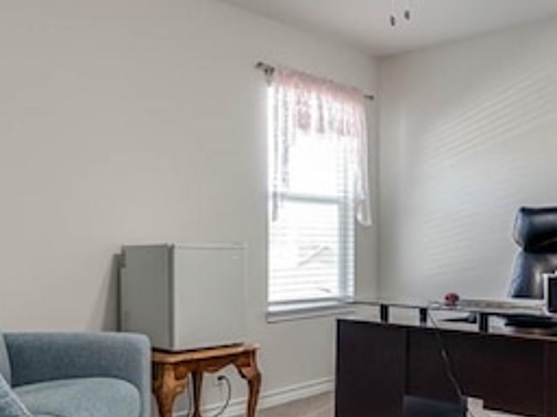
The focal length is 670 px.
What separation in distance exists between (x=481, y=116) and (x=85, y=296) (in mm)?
2822

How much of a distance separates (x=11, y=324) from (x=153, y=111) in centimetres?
133

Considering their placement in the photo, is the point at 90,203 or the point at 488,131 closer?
the point at 90,203

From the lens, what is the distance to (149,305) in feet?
10.6

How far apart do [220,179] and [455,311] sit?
65.3 inches

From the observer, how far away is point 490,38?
4508 millimetres

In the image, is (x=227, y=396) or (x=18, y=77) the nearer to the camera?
(x=18, y=77)

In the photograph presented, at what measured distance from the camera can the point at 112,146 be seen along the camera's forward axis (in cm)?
350

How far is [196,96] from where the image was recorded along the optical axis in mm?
3904

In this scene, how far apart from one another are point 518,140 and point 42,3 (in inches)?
115

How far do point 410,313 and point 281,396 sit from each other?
122 cm

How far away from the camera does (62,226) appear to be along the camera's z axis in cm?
328

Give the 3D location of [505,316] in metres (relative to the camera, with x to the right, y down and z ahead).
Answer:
(0.92, 0.44, 2.65)

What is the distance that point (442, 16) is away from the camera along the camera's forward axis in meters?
4.25

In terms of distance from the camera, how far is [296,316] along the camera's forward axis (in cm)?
434

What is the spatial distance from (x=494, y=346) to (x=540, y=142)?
2019 millimetres

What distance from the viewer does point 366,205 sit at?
482 cm

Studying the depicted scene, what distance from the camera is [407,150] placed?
4952mm

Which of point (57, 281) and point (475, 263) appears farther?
point (475, 263)

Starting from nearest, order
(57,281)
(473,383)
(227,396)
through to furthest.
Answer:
(473,383), (57,281), (227,396)

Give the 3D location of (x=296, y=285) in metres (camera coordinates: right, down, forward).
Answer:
(0.13, 0.52, 4.44)

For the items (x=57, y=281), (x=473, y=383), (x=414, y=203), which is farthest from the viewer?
(x=414, y=203)

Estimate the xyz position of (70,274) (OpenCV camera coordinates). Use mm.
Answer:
(-1005, 329, 3294)
